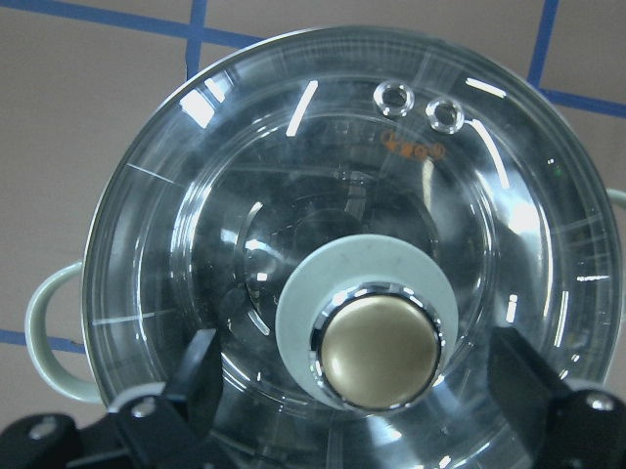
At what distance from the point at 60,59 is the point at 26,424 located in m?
0.30

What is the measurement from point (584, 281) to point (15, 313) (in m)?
0.37

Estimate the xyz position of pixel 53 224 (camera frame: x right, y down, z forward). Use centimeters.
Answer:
(-19.3, -0.6, 33.0)

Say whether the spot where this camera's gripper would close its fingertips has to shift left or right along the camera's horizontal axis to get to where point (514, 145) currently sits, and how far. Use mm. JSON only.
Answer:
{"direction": "right", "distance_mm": 75}

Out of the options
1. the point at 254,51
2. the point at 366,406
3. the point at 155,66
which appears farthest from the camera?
the point at 155,66

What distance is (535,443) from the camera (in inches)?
3.14

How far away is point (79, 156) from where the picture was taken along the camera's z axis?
1.063 ft

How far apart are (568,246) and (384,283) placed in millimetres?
111

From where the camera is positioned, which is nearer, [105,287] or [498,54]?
[105,287]

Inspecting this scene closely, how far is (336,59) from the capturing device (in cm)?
19.7

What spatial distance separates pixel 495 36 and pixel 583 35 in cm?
6.4

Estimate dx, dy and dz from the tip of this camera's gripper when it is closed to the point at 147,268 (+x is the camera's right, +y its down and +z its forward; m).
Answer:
(-0.092, -0.022, 0.054)

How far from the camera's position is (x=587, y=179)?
0.639 ft

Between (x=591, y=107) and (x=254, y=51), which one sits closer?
(x=254, y=51)

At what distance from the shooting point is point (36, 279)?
1.101ft

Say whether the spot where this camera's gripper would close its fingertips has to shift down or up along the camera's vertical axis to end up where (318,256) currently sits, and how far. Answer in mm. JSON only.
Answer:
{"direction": "up", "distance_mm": 30}

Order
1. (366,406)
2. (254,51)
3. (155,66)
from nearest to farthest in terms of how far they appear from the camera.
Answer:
(366,406)
(254,51)
(155,66)

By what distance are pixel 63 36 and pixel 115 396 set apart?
25.2 centimetres

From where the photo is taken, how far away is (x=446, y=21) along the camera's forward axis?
32.0 centimetres

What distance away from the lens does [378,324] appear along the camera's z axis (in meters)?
0.14

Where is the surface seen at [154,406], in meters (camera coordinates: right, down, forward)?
(-0.037, 0.039, 0.101)

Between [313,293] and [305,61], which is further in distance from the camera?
[305,61]

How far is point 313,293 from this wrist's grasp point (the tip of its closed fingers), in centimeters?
2.2

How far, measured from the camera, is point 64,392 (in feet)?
0.71

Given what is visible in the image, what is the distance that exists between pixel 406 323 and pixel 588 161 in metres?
0.12

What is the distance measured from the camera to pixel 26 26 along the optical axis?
0.31 metres

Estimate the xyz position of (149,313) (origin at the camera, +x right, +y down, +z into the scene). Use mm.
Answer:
(-82, 38, 217)
